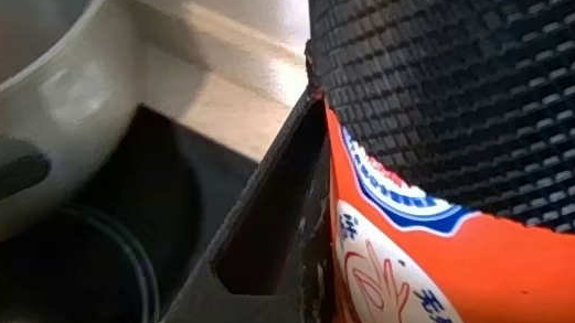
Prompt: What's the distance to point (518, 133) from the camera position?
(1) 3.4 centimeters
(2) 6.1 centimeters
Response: 2

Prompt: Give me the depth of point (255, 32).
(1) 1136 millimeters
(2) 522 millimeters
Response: 2

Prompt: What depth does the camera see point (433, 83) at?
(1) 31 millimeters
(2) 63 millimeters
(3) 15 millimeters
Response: 2

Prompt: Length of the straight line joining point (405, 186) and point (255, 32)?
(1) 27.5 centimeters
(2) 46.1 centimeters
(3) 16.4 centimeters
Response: 2

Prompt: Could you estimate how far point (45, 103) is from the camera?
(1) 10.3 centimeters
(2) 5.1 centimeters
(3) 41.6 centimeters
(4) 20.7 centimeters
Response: 3

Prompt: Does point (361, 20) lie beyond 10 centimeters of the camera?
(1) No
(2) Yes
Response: 1

